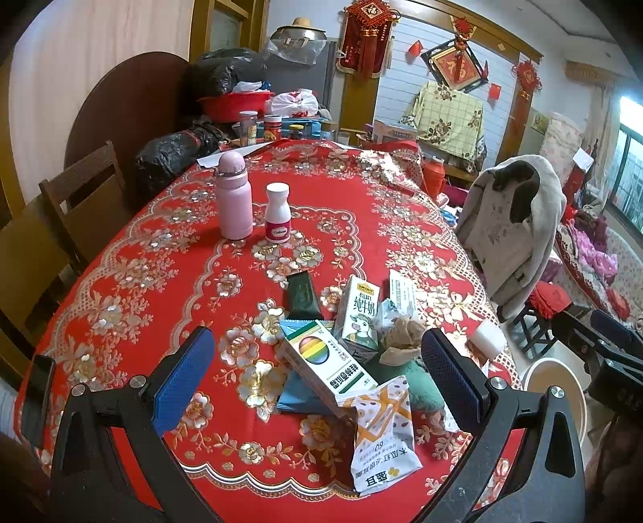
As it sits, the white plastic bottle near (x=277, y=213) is 10.7 centimetres tall.
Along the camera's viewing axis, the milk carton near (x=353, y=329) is 27.3 centimetres out.
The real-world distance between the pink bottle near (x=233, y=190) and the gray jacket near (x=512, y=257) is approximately 90.5 centimetres.
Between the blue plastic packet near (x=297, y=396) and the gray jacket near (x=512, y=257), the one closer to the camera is the blue plastic packet.
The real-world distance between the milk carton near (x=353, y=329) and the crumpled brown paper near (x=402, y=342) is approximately 6.0 centimetres.
